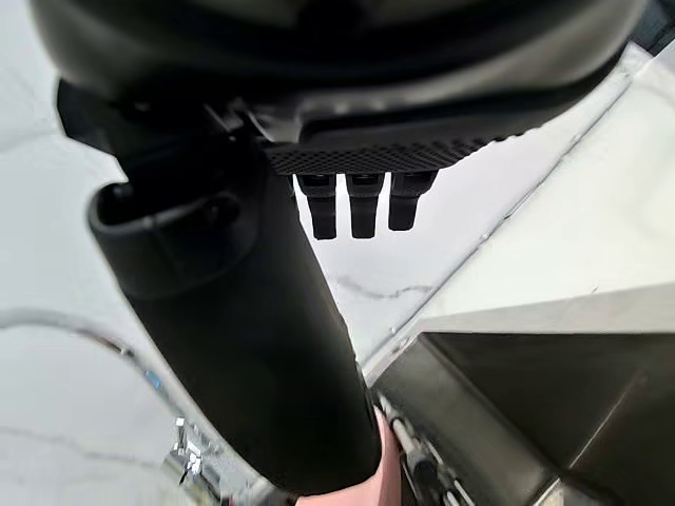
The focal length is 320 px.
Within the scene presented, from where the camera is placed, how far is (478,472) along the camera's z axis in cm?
31.5

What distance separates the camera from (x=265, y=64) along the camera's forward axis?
0.042m

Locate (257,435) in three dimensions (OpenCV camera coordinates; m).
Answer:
(-0.020, 0.041, 0.074)

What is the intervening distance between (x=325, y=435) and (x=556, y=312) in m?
0.093

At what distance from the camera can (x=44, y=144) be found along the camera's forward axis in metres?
0.511

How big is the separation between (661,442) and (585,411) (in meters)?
0.028

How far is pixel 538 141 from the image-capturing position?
21.71 inches

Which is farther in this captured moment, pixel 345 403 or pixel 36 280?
pixel 36 280

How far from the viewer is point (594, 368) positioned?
0.360ft

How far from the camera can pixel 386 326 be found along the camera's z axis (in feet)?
1.633

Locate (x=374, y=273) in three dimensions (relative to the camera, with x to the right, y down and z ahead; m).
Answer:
(0.052, 0.024, 0.513)

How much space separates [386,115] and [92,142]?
46mm

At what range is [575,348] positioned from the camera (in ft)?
0.355

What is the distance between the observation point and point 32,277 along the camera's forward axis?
0.495m

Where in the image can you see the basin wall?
(527, 401)

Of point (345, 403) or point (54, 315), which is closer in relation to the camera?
point (345, 403)

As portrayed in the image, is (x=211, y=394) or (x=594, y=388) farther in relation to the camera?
(x=594, y=388)

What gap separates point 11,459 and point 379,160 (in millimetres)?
708
